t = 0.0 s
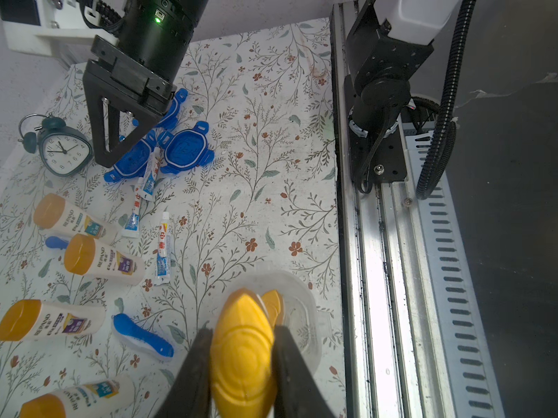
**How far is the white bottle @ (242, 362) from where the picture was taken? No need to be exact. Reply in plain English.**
71 millimeters.

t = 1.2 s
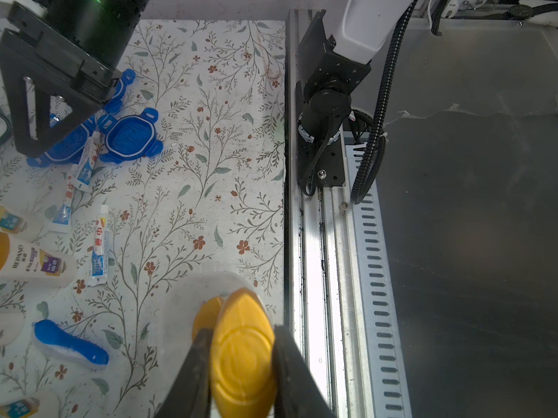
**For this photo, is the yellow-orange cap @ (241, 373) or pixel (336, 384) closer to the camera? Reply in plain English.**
the yellow-orange cap @ (241, 373)

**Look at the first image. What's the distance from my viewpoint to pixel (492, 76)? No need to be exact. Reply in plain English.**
Roughly 401 millimeters from the viewpoint.

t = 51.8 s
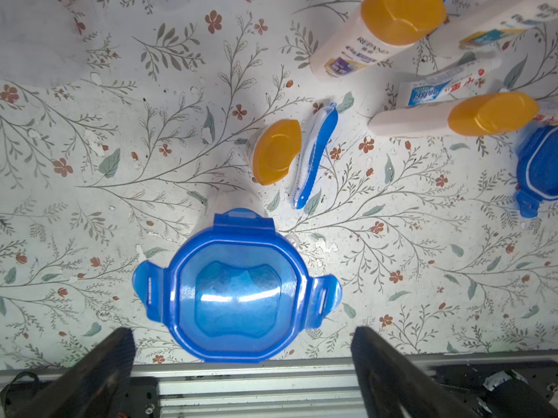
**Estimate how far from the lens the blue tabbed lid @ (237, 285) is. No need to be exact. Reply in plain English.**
Approximately 122 millimeters.

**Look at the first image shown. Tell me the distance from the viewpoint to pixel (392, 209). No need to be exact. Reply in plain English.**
The depth is 341 millimeters.

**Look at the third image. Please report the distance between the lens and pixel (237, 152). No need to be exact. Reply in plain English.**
I'd say 251 millimeters.

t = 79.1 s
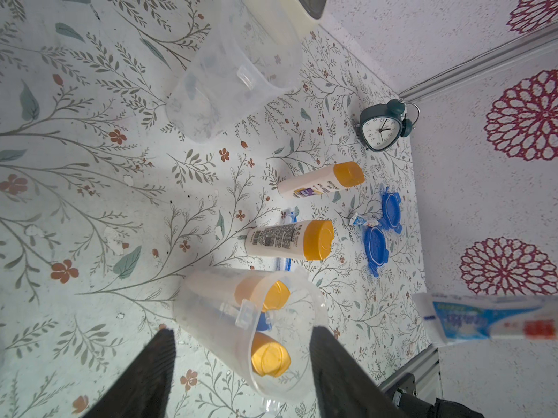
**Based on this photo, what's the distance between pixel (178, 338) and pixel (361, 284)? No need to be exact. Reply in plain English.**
I'd say 363 millimeters.

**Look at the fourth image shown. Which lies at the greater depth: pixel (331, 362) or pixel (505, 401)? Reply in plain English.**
The farther one is pixel (505, 401).

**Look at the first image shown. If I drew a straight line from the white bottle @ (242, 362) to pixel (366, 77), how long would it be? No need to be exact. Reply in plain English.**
They're about 302 millimeters apart.

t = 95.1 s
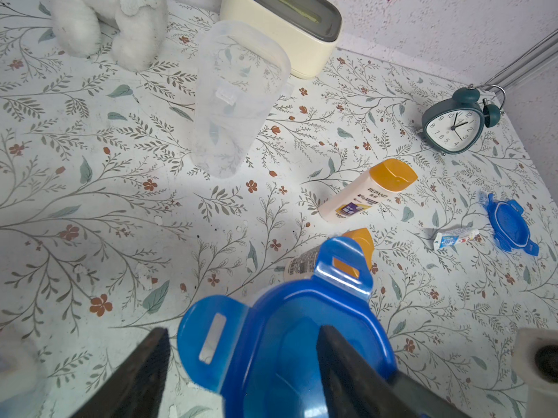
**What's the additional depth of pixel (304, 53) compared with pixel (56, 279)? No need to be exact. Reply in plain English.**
174 millimeters.

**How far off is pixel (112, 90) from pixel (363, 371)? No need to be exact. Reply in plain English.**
roughly 363 millimeters

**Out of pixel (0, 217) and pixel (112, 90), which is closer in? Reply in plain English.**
Pixel (0, 217), it seems.

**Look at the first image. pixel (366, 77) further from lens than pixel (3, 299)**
No

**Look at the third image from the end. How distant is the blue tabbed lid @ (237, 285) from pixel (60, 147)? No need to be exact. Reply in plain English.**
Just about 247 millimeters.

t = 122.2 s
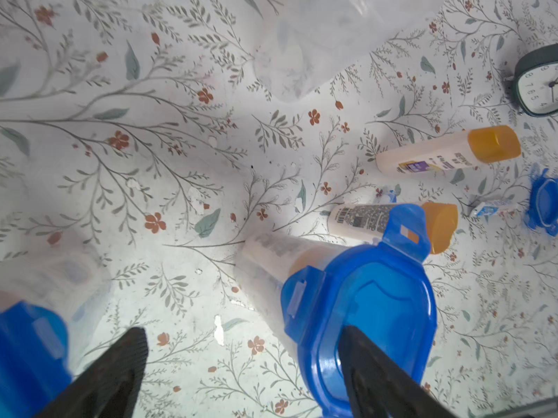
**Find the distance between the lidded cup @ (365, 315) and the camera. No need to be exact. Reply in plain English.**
Looks like 124 millimeters.

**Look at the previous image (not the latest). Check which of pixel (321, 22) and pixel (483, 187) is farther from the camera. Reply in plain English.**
Pixel (483, 187) is the farther one.

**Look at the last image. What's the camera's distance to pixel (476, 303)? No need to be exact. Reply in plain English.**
It's about 405 millimeters away.

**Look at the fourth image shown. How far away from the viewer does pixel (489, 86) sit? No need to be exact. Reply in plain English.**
The depth is 727 millimeters.

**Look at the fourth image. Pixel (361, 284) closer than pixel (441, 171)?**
Yes

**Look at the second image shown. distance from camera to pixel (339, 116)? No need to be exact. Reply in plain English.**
Roughly 324 millimeters from the viewpoint.

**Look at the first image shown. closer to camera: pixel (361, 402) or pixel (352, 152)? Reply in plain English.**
Closer: pixel (361, 402)

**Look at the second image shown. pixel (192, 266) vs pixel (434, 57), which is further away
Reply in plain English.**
Pixel (434, 57) is the more distant one.

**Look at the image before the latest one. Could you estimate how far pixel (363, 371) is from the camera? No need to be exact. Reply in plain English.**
I'd say 74 millimeters.

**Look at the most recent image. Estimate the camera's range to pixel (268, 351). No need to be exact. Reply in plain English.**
The camera is 257 millimeters from pixel (268, 351).

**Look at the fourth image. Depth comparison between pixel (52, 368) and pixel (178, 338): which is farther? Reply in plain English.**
pixel (178, 338)

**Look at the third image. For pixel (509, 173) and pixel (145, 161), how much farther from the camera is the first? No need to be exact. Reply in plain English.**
Approximately 80 millimeters.

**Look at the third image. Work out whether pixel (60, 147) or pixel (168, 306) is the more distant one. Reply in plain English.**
Pixel (60, 147) is more distant.

